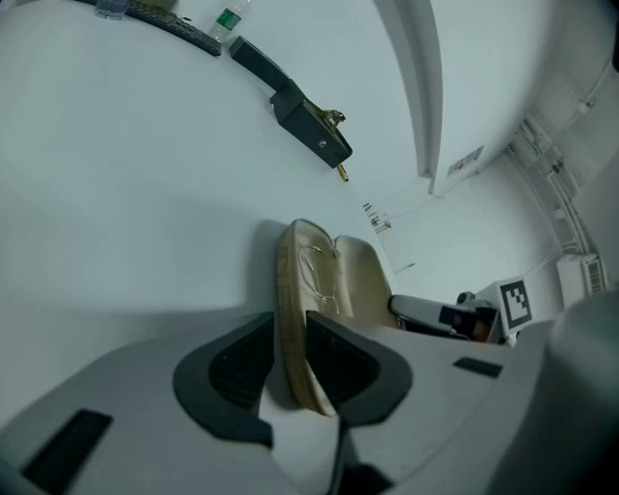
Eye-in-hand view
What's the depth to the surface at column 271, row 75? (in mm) 404 millimeters.
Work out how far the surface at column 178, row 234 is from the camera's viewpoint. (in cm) 8.5 centimeters or so.
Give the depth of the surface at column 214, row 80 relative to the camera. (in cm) Around 18.0 centimeters.
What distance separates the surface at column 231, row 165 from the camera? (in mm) 145 millimeters.
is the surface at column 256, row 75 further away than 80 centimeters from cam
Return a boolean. False
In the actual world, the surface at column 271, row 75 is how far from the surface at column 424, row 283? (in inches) Close to 117.4 inches.
